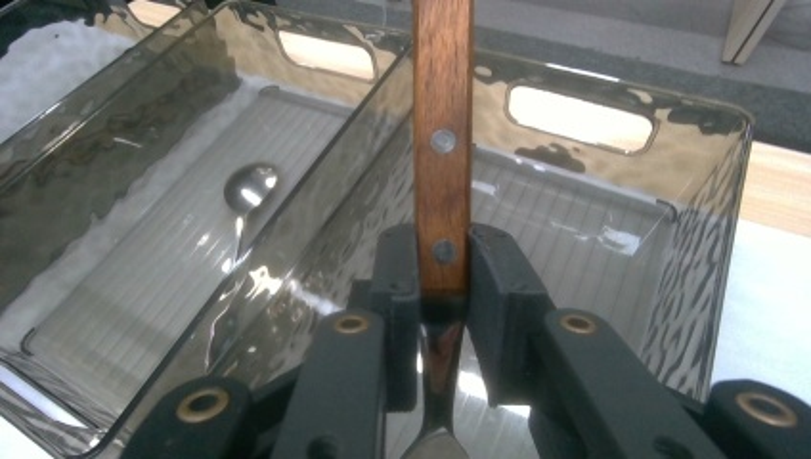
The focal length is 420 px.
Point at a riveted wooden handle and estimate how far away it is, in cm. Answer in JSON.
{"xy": [446, 119], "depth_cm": 8.8}
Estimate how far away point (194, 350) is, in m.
0.168
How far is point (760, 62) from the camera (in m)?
1.295
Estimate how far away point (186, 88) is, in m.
0.303
